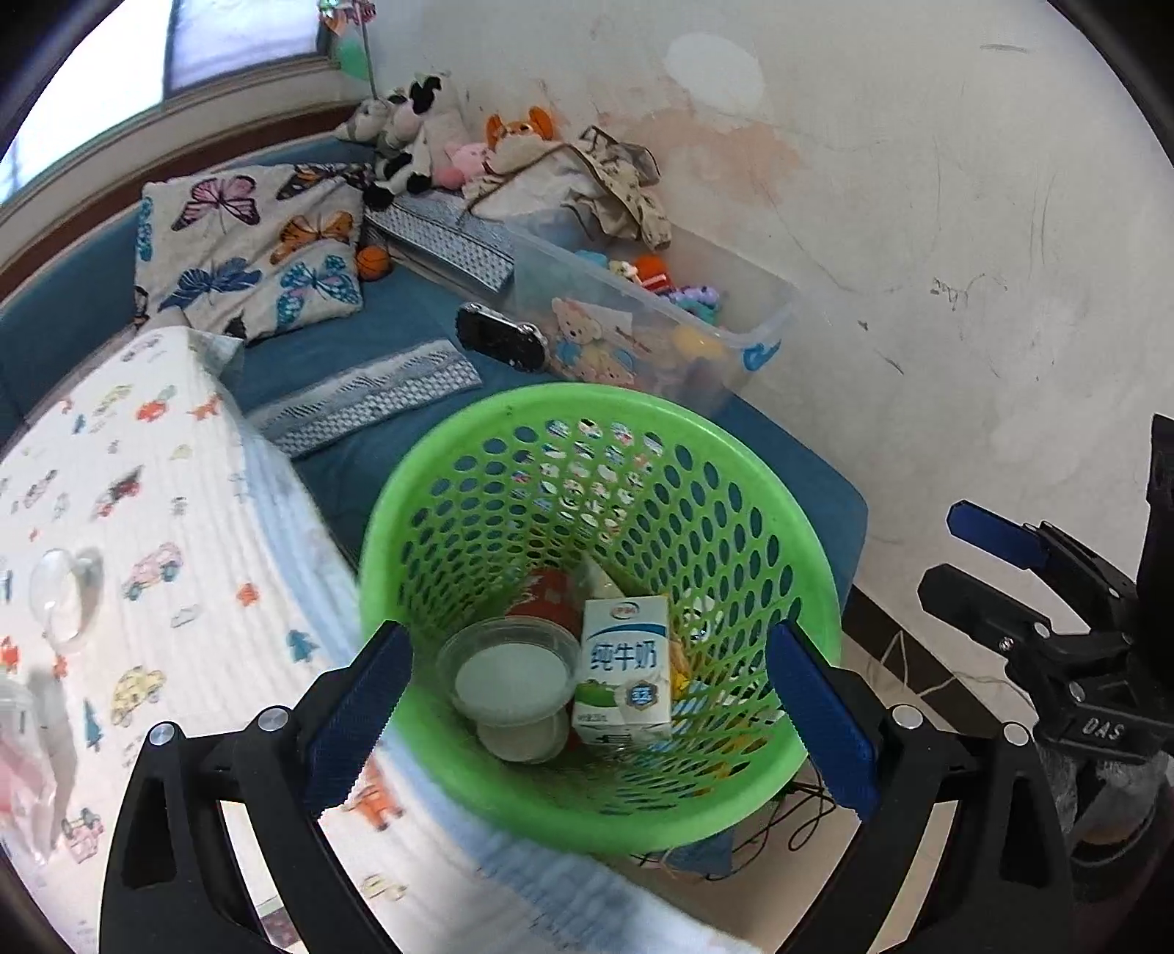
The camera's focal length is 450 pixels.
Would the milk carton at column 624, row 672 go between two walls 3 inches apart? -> Yes.
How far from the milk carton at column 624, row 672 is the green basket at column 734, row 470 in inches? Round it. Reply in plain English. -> Straight-line distance, the green basket at column 734, row 470 to the milk carton at column 624, row 672: 6 inches.
